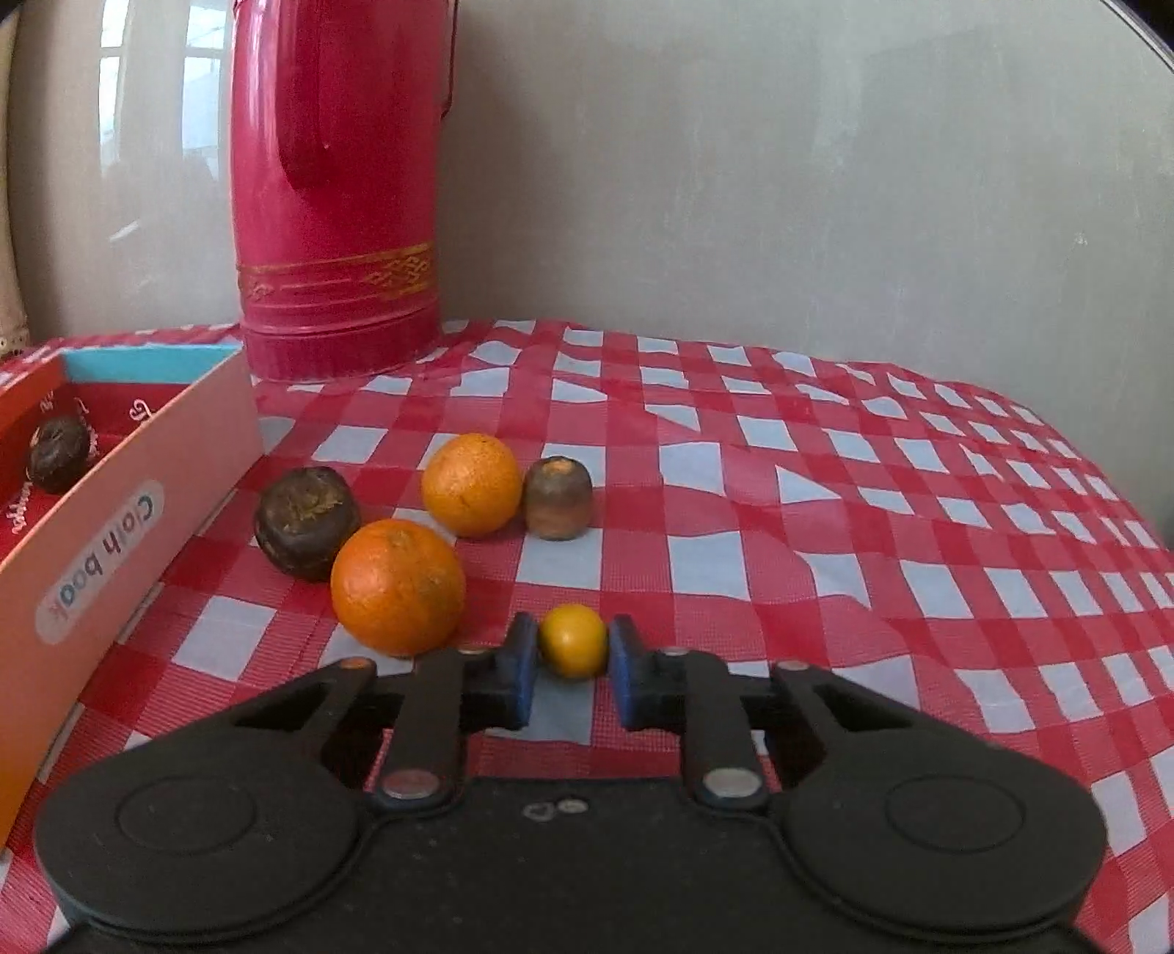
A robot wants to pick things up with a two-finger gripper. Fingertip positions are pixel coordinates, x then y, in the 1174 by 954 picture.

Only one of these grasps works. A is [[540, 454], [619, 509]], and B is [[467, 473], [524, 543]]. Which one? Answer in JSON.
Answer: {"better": "B", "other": "slips"}

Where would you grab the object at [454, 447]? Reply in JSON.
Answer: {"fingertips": [[411, 473], [521, 572]]}

